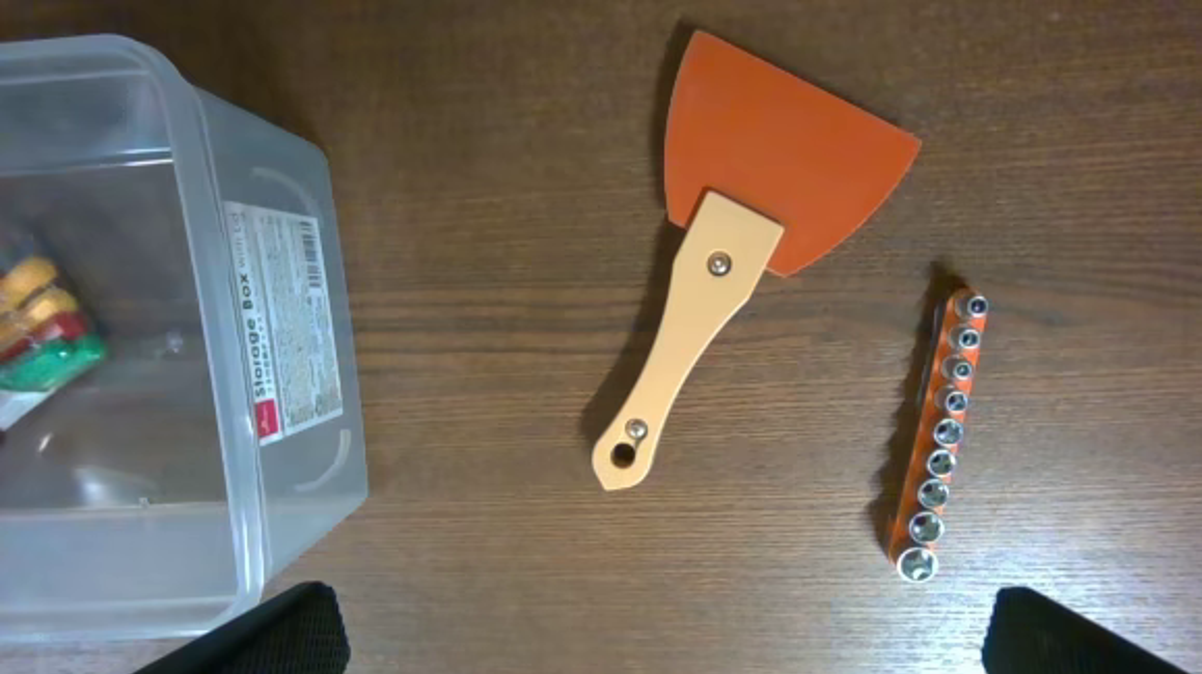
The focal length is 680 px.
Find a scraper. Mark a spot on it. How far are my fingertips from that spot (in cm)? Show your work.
Where the fingertips would meet: pixel (656, 618), depth ≈ 9.5 cm
Scraper: pixel (785, 164), depth ≈ 26.6 cm
Ahead = object depth - fingertip depth = 26.6 - 9.5 = 17.1 cm
Right of the fingertips ≈ 5.1 cm
Down from the fingertips ≈ -11.7 cm
Straight-line distance = √(ahead² + right² + down²) = √(17.1² + 5.1² + (-11.7)²) = 21.3 cm
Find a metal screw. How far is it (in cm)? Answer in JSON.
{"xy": [721, 262], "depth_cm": 27.4}
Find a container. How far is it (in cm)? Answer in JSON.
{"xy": [181, 467], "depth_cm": 31.8}
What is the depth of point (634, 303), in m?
0.292
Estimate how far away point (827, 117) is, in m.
0.263
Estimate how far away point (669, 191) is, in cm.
27.2
